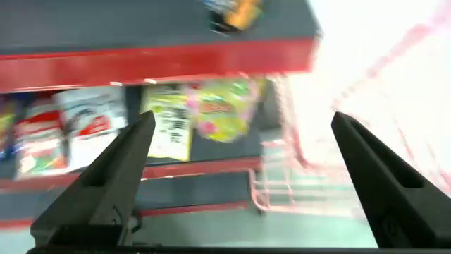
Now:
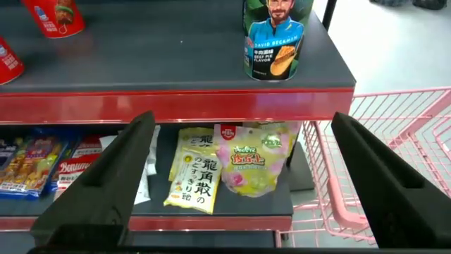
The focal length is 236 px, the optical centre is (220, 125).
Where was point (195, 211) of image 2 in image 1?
[170, 160]
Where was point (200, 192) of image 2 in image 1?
[173, 141]
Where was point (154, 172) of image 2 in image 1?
[125, 125]
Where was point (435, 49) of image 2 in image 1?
out of view
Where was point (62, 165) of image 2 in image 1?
[19, 125]
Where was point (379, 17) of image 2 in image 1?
out of view
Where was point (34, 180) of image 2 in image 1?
out of view
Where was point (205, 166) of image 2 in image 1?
[176, 115]
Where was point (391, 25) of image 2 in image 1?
out of view
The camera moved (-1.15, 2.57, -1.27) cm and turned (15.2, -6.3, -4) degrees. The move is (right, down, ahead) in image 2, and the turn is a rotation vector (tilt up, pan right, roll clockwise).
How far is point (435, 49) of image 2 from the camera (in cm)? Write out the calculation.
Same point in image 1: out of view, so can't triangulate
Estimated depth ≈ 191.4 cm
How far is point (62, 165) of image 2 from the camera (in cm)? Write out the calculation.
Same point in image 1: (19, 125)
Lens distortion: small
With the camera's turn undone = (19, 125) rotated by (-15.2, 6.3, 4) degrees = (54, 174)
Parallax in y = 174 − 165 = 9 px, too small to triangulate
Estimated depth ≈ 67.1 cm
